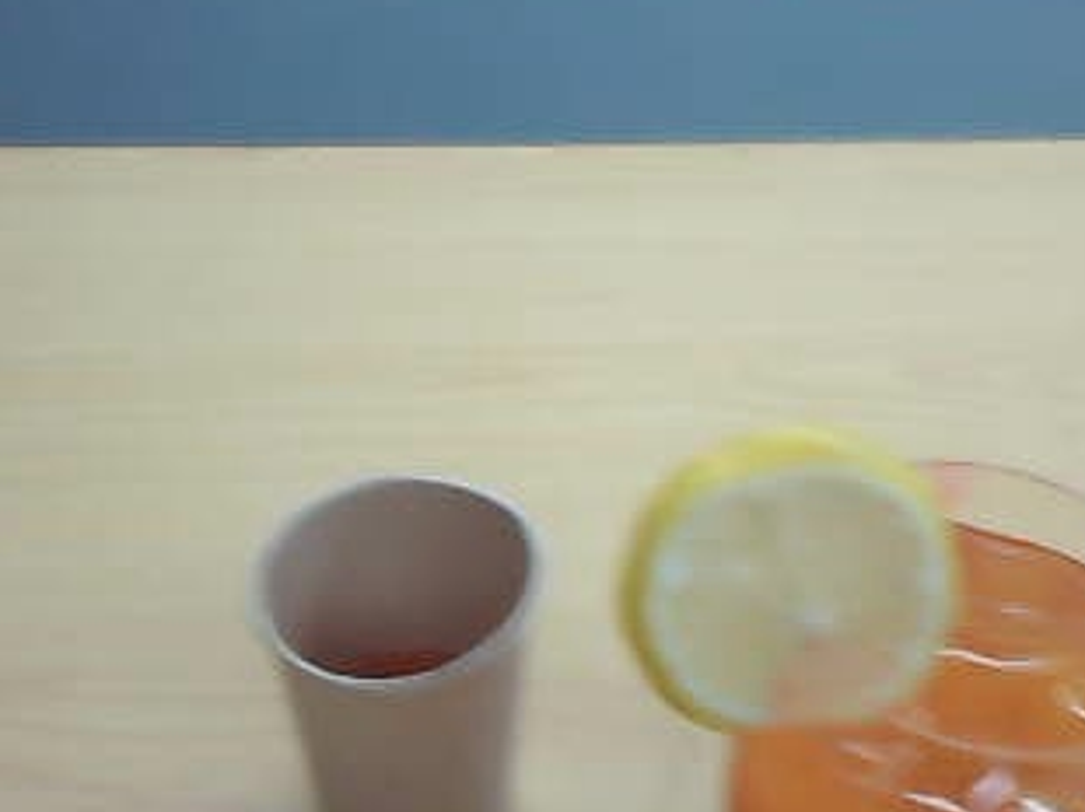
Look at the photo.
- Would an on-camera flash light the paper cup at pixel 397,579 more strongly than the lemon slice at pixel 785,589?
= no
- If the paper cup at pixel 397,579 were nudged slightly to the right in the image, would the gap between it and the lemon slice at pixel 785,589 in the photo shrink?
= yes
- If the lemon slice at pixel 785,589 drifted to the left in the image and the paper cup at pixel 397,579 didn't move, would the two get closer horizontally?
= yes
